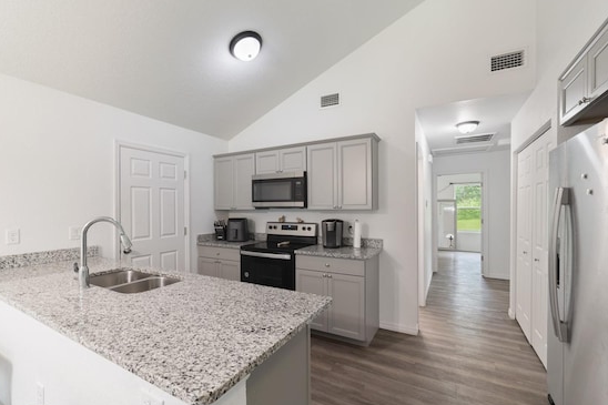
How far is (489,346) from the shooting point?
2791 mm

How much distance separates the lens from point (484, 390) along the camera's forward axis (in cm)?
214

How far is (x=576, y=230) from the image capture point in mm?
1573

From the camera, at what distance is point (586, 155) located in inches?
59.5

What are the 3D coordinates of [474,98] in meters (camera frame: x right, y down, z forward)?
(1.70, -1.04, 2.94)

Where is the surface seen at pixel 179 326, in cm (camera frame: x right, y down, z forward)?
(-48, 48, 105)

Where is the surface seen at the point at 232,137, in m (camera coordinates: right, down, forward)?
(-1.09, -0.99, 4.23)

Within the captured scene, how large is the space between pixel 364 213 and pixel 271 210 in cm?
130

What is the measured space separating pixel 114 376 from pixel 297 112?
134 inches

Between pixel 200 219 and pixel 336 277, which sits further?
pixel 200 219

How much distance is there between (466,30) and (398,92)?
818 mm

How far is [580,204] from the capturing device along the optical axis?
5.07 ft

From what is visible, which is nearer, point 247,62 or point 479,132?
point 247,62

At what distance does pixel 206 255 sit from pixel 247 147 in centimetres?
166

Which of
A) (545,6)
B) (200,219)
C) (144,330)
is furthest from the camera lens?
(200,219)

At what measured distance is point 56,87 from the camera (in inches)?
94.8

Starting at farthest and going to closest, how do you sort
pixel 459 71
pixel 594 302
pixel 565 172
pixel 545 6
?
pixel 459 71 > pixel 545 6 > pixel 565 172 > pixel 594 302

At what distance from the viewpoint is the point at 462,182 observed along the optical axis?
837 cm

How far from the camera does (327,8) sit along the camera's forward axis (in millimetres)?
2759

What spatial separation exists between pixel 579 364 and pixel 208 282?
210 cm

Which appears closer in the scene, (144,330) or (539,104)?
(144,330)

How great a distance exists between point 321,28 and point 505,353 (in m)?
3.62

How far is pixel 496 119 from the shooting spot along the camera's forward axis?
11.7 feet
